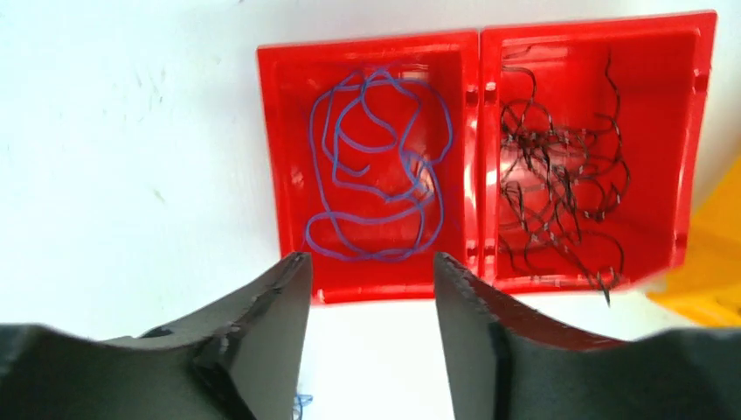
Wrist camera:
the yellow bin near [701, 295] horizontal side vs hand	right
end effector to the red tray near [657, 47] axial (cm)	12.1
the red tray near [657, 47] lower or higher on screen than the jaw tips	higher
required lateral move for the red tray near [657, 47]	right
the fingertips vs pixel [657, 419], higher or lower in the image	higher
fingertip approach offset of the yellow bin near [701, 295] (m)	0.042
